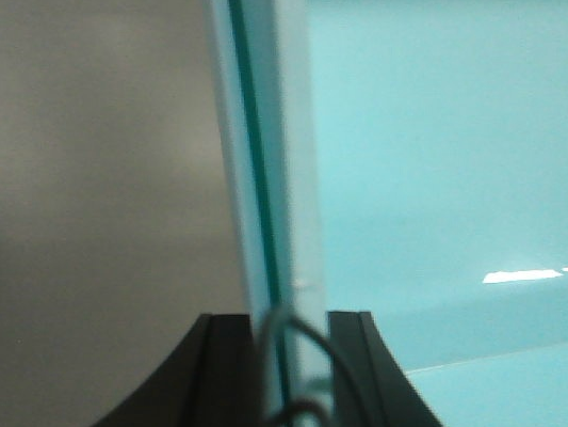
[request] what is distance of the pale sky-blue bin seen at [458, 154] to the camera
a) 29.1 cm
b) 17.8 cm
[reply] b) 17.8 cm
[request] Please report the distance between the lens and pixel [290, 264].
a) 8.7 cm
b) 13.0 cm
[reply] a) 8.7 cm
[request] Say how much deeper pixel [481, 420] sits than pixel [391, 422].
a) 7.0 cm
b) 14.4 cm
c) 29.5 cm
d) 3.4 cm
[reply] b) 14.4 cm
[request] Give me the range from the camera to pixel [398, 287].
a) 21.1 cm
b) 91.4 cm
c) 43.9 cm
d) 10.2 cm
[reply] a) 21.1 cm
